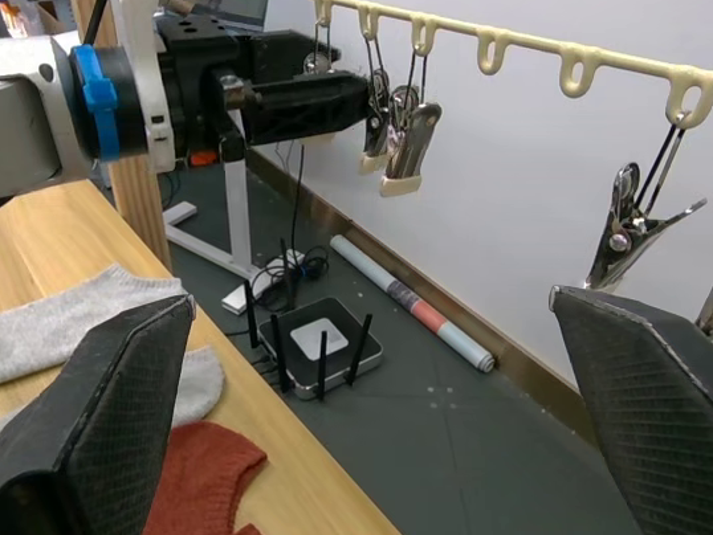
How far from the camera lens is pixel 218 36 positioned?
214 millimetres

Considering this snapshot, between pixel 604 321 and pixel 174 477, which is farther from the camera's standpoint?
pixel 174 477

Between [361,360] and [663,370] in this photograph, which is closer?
[663,370]

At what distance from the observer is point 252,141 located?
226 mm

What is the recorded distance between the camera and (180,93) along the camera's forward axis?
0.707 ft

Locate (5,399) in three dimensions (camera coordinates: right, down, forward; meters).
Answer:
(-0.241, 0.091, 0.342)

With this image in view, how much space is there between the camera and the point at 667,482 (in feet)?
0.241

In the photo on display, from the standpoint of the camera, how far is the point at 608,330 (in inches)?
3.47

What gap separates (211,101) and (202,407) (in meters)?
0.216

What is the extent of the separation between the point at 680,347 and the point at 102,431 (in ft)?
0.257

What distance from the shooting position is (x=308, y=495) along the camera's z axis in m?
0.307

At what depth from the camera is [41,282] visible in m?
0.440

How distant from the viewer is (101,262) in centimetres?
46.8

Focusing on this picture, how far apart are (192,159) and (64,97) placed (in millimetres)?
58

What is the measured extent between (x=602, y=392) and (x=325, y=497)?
0.252 meters

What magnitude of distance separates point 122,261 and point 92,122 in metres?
0.286

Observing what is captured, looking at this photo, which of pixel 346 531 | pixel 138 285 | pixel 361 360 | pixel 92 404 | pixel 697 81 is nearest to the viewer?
pixel 92 404

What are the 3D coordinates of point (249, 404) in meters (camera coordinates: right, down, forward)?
(-0.075, 0.095, 0.357)

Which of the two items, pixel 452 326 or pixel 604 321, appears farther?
pixel 452 326

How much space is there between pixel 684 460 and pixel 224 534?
10.73 inches

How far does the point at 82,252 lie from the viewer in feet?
1.570

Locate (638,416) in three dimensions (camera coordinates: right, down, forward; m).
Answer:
(0.042, 0.022, 0.080)

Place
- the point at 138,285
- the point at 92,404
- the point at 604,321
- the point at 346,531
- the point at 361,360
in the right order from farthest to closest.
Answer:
the point at 361,360
the point at 138,285
the point at 346,531
the point at 604,321
the point at 92,404
